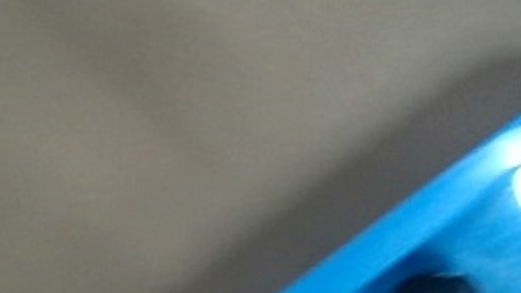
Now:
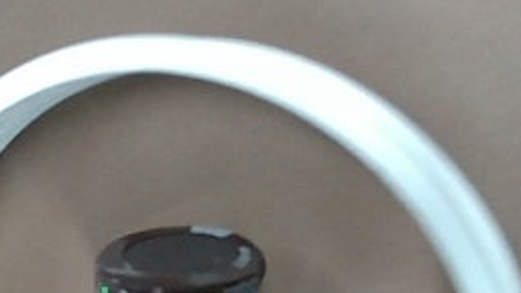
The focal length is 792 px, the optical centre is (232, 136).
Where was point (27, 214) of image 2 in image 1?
out of view
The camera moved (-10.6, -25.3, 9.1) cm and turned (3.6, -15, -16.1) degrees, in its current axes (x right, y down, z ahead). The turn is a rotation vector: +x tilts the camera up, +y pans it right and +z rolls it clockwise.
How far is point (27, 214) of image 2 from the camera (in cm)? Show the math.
Same point in image 1: out of view, so can't triangulate
Estimated depth ~ 21.0 cm
